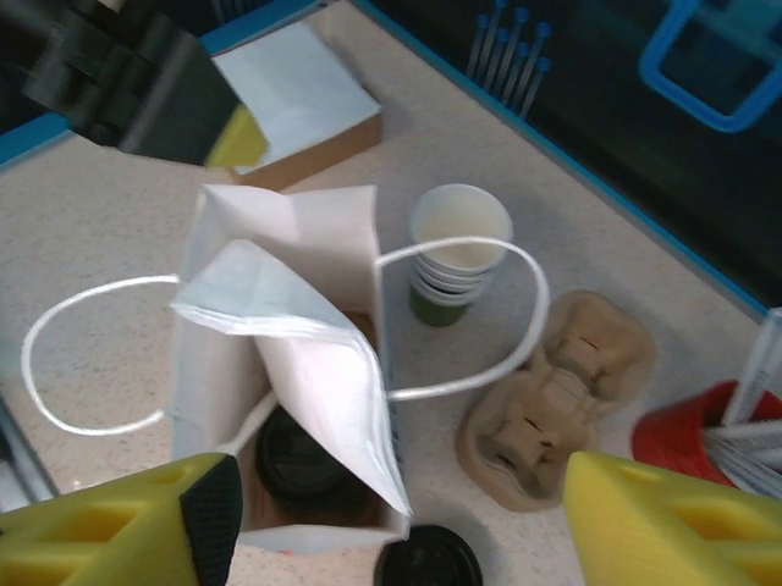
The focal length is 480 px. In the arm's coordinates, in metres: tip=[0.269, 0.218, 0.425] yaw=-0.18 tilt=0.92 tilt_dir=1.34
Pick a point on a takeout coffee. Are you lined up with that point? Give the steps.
Takeout coffee: pixel (299, 458)
Going straight down, the gripper lands at: (368, 520)
Offset right in the image ~ -0.054 m
Offset up in the image ~ 0.040 m
Image right, in the arm's axes = (cos(yaw), sin(yaw)) = (cos(-0.18), sin(-0.18)) = (0.984, -0.179)
Image up, in the arm's axes = (-sin(yaw), cos(yaw)) = (0.179, 0.984)
Move = offset right * image right + offset up * image up = -0.054 * (0.984, -0.179) + 0.040 * (0.179, 0.984) = (-0.046, 0.049) m
New position = tip + move = (0.269, 0.218) + (-0.046, 0.049) = (0.223, 0.267) m
Length of the move = sqrt((-0.046)**2 + 0.049**2) = 0.067 m
Lined up (within 0.02 m)? 0.067 >= 0.02, so no
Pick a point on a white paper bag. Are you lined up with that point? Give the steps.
White paper bag: pixel (324, 238)
Going straight down, the gripper lands at: (368, 520)
Offset right in the image ~ -0.039 m
Offset up in the image ~ 0.187 m
Image right, in the arm's axes = (cos(yaw), sin(yaw)) = (cos(-0.18), sin(-0.18)) = (0.984, -0.179)
Image up, in the arm's axes = (-sin(yaw), cos(yaw)) = (0.179, 0.984)
Move = offset right * image right + offset up * image up = -0.039 * (0.984, -0.179) + 0.187 * (0.179, 0.984) = (-0.005, 0.191) m
New position = tip + move = (0.269, 0.218) + (-0.005, 0.191) = (0.264, 0.409) m
Length of the move = sqrt((-0.005)**2 + 0.191**2) = 0.191 m
Lined up (within 0.02 m)? 0.191 >= 0.02, so no
